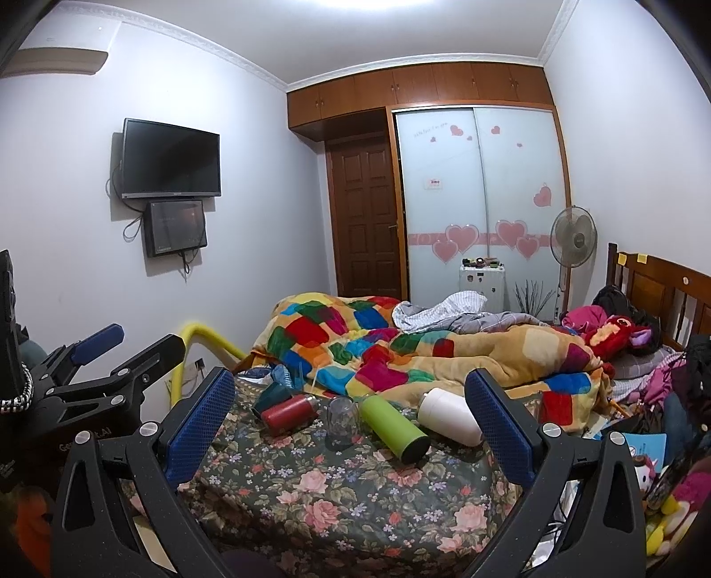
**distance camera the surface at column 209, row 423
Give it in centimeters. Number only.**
8.8

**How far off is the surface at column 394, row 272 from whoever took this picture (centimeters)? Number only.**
304.1

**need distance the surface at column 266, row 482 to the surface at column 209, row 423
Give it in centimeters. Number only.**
44.3

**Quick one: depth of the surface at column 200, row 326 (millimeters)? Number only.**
1476

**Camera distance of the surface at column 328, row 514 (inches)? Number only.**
13.2

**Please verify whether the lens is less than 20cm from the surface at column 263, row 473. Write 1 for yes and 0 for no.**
0

